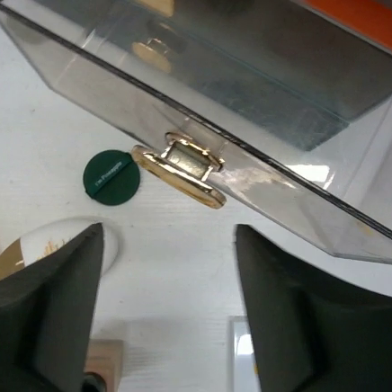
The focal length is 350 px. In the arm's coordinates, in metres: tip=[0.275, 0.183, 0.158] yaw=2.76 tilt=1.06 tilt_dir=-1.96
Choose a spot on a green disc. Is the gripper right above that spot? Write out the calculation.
Green disc: pixel (112, 176)
Going straight down, the gripper lands at: (166, 247)
Gap right in the image ~ -0.049 m
Gap up in the image ~ 0.063 m
Image right, in the arm's axes = (cos(yaw), sin(yaw)) = (cos(2.76), sin(2.76)) = (-0.928, 0.372)
Image up, in the arm's axes = (-sin(yaw), cos(yaw)) = (-0.372, -0.928)
Move = gap right * image right + gap up * image up = -0.049 * (-0.928, 0.372) + 0.063 * (-0.372, -0.928) = (0.022, -0.077) m
Target = tip + move = (0.275, 0.183) + (0.022, -0.077) = (0.297, 0.106) m
Length of the move = sqrt(0.022**2 + (-0.077)**2) = 0.080 m
Lined up (within 0.02 m)? 0.080 >= 0.02, so no
